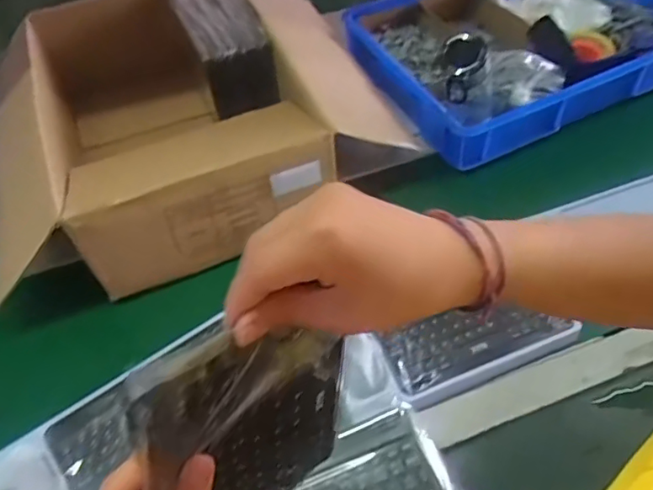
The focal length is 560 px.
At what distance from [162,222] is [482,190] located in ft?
1.844

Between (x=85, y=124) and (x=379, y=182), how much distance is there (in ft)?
1.874

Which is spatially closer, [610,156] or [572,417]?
[572,417]

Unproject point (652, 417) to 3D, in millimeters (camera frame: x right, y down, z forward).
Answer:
(389, 205, 644)

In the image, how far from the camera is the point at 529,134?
0.924 metres

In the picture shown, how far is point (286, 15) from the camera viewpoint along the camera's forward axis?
1052 millimetres

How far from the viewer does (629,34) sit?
106.2 cm

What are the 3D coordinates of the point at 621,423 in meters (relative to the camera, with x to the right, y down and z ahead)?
(0.352, 0.213, 0.646)

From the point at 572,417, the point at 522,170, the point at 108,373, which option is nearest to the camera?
the point at 572,417

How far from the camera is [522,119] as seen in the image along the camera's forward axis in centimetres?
88.3

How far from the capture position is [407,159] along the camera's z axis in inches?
36.30

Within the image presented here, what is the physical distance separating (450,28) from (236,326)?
1033mm

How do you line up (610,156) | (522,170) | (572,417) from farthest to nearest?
(610,156), (522,170), (572,417)

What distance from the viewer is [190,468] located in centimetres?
30.9

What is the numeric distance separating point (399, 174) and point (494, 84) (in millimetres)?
217

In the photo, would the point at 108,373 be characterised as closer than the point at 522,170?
Yes

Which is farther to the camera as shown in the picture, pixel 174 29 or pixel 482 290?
pixel 174 29

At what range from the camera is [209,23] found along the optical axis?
0.974m

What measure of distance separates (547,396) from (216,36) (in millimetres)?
749

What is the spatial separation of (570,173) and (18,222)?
0.966m

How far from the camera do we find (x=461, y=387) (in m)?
0.679

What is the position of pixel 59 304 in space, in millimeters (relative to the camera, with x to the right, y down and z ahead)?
(-396, 89, 867)

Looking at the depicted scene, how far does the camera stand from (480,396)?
26.47 inches
